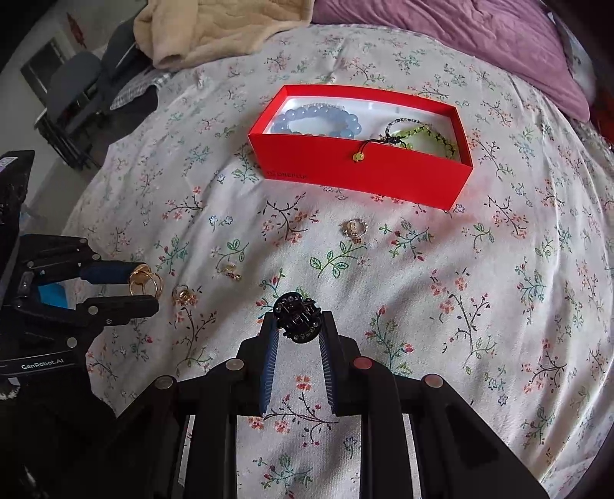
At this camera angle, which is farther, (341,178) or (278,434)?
(341,178)

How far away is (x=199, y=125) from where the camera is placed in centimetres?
28.5

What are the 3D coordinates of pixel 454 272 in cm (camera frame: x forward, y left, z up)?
(14.9, -11.5, -0.9)

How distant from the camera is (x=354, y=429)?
120 millimetres

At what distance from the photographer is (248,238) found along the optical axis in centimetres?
19.9

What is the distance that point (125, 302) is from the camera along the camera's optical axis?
0.119 m

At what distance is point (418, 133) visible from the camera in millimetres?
172

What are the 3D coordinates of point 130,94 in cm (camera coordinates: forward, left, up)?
(63.1, 74.4, 72.4)

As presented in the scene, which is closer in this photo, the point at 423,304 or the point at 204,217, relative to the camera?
the point at 423,304

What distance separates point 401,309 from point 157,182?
0.987 feet

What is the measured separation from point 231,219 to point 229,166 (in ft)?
0.204

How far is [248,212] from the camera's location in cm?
21.0

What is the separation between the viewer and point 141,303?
0.422 feet

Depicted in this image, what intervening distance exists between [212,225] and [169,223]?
5.5 cm

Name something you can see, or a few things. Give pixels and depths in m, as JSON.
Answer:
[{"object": "black clip", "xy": [296, 316], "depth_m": 0.113}, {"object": "red box", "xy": [360, 172], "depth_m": 0.177}]

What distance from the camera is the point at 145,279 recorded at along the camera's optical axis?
0.484ft

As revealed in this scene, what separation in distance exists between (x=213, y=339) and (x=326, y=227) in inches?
4.82

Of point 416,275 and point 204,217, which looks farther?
point 204,217
